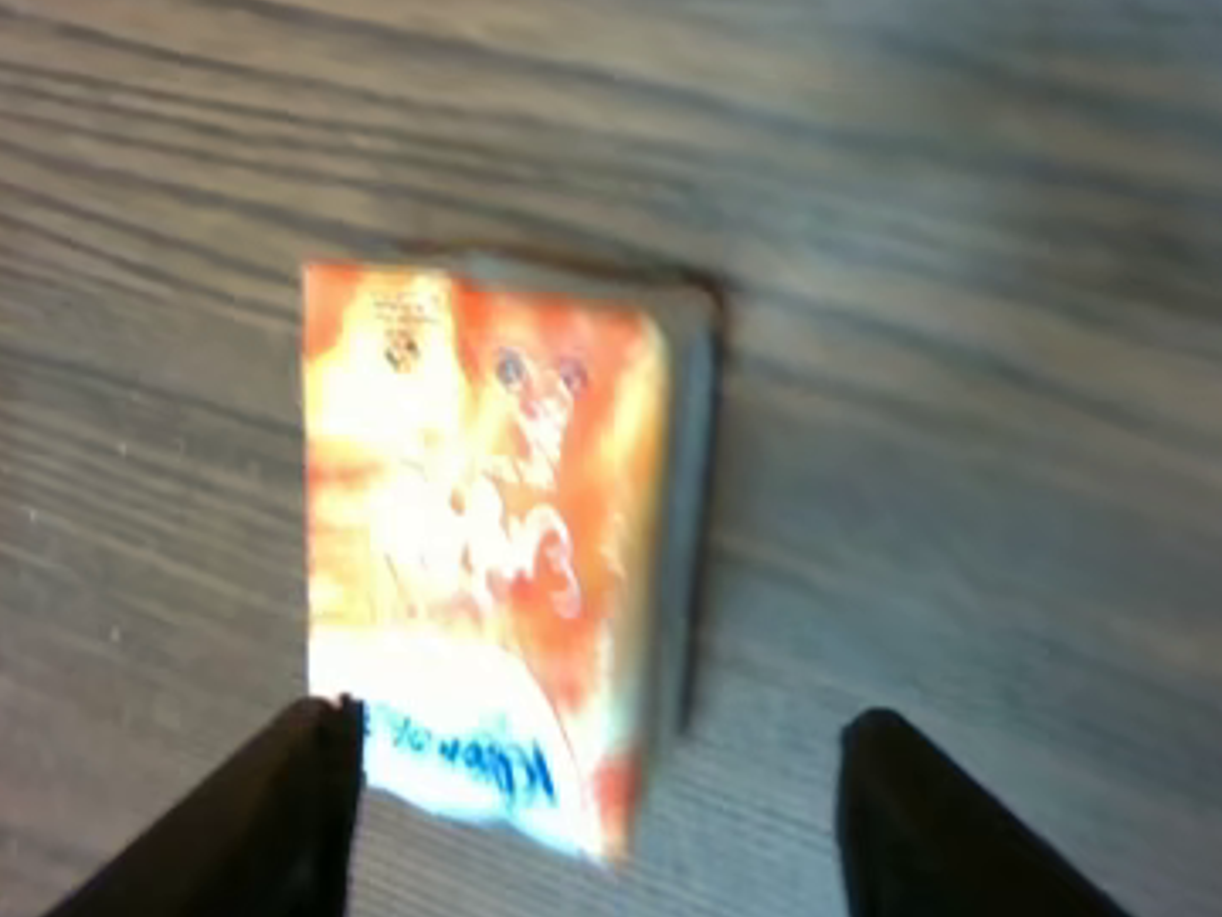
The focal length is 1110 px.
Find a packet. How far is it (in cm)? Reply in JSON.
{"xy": [504, 375], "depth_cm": 13.5}
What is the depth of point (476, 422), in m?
0.137
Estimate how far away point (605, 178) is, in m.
0.153
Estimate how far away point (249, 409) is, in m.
0.182
